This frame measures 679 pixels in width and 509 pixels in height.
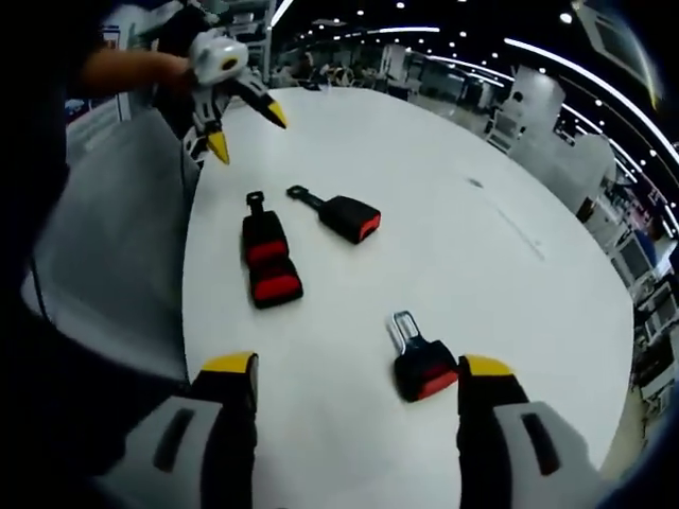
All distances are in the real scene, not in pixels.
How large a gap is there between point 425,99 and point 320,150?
16.845 feet

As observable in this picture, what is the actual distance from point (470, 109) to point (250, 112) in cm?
476.2

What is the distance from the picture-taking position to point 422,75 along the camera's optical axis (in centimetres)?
361.1

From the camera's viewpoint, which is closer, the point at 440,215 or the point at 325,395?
the point at 325,395

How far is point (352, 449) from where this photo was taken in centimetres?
14.0

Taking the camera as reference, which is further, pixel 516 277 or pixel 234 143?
pixel 234 143

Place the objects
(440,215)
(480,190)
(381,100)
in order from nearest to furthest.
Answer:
(440,215) → (480,190) → (381,100)

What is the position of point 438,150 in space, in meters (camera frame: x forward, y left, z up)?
(0.596, -0.287, 0.339)

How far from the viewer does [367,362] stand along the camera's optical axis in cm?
19.5

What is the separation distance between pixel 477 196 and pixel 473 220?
0.11m

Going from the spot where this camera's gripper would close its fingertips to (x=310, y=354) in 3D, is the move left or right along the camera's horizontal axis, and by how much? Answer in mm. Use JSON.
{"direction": "left", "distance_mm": 37}

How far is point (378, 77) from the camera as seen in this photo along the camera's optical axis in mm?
3844

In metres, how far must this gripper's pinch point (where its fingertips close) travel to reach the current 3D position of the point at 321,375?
0.08

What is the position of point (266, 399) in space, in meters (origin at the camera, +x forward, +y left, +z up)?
(0.160, 0.069, -0.122)

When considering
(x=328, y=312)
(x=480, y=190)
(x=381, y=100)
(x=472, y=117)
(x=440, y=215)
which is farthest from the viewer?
(x=472, y=117)

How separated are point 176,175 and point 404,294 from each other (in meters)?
0.42

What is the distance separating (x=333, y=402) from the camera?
0.550 feet

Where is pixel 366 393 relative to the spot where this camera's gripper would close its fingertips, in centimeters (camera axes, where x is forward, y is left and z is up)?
(5.0, -1.4, -5.9)

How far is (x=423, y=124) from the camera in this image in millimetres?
807

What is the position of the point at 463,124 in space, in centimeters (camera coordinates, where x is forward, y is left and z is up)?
(350.2, -236.7, 273.4)

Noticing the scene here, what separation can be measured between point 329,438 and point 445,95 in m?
5.54

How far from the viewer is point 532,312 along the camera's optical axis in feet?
0.82

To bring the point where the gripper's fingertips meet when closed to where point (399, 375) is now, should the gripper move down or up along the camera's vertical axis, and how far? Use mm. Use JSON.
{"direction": "down", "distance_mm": 44}

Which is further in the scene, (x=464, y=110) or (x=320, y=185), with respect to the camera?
(x=464, y=110)

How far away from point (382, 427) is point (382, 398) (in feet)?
0.10

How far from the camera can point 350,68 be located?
369.8 centimetres

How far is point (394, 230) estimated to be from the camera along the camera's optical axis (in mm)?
316
